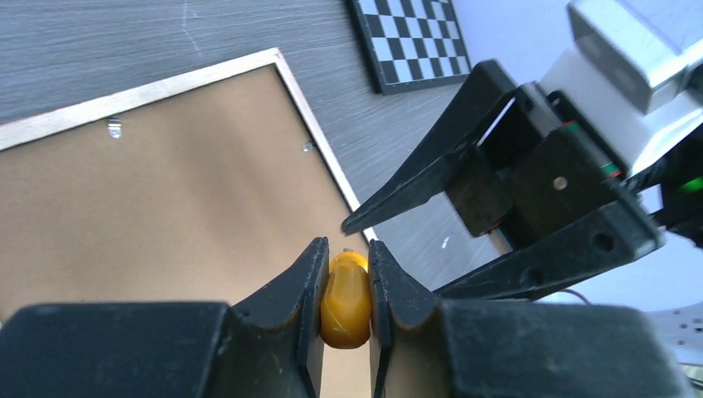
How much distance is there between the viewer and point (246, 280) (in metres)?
0.346

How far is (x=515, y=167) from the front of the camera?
0.193 meters

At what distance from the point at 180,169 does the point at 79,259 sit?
0.339 feet

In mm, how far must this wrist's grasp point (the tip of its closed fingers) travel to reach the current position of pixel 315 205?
273

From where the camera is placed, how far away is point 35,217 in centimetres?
24.7

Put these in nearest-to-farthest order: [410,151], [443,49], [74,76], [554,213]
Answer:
[554,213], [74,76], [410,151], [443,49]

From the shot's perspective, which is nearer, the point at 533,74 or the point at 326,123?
the point at 326,123

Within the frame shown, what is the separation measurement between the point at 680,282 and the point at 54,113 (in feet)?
3.209

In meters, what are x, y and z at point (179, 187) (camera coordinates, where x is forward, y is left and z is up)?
(0.317, 0.153, 0.012)

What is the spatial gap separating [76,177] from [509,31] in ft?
2.394

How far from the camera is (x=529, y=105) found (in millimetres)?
171

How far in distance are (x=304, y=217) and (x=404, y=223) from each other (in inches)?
7.52

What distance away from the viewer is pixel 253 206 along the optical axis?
0.363 m

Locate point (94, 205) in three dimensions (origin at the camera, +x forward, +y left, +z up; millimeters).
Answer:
(272, 197, -3)

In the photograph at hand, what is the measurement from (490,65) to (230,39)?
1.029 ft

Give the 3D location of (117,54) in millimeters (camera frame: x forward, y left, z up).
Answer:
(307, 203, 127)

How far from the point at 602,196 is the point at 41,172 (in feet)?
1.126

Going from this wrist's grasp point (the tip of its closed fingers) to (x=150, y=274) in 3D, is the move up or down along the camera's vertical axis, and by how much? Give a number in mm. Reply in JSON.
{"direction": "down", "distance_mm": 42}

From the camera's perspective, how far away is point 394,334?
32 millimetres

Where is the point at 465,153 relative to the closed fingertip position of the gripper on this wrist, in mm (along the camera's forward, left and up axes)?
(49, -66, 44)

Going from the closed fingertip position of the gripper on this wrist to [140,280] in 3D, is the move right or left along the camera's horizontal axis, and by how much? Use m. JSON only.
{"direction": "left", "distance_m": 0.166}

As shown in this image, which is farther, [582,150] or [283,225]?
[283,225]

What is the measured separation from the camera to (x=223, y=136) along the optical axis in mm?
354

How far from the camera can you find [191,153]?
12.95 inches

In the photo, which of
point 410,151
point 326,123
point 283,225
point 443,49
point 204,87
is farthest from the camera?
point 443,49

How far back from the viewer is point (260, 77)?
0.398 m

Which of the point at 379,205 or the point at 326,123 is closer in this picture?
the point at 379,205
